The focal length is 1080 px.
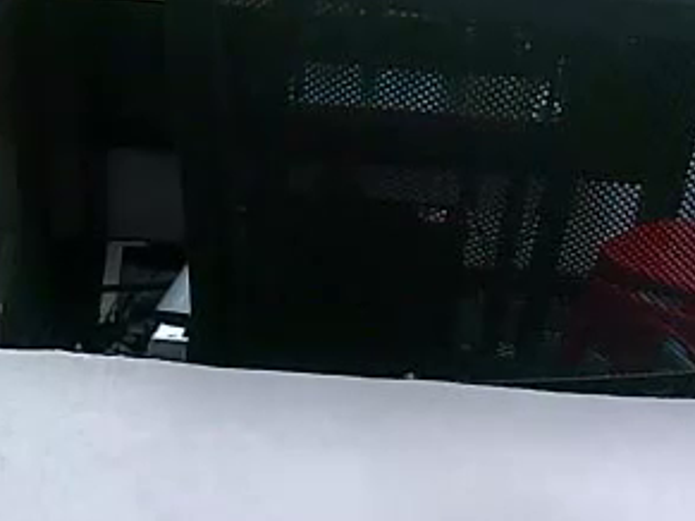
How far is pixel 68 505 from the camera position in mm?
453

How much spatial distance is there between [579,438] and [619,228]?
305 mm

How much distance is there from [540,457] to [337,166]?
0.35m

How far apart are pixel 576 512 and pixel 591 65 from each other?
0.36 metres

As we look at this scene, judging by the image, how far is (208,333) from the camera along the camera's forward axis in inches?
34.62

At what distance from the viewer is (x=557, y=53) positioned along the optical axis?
746mm

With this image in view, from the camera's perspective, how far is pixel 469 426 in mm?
537

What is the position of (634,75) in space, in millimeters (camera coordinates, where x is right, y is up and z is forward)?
(190, 122, 741)

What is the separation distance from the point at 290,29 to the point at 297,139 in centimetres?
8.0

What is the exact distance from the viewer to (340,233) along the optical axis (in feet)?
2.72

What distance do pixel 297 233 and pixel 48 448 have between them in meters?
0.37

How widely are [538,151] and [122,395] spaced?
380 millimetres

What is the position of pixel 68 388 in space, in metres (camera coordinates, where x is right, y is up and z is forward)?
(-0.142, -0.065, 0.536)

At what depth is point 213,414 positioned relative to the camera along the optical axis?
0.52m

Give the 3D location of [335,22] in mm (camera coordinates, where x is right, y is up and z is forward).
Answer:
(-9, 164, 761)

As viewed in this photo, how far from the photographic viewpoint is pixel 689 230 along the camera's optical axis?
2.618 feet

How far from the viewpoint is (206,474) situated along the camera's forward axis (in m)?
0.48

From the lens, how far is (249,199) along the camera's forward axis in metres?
0.82
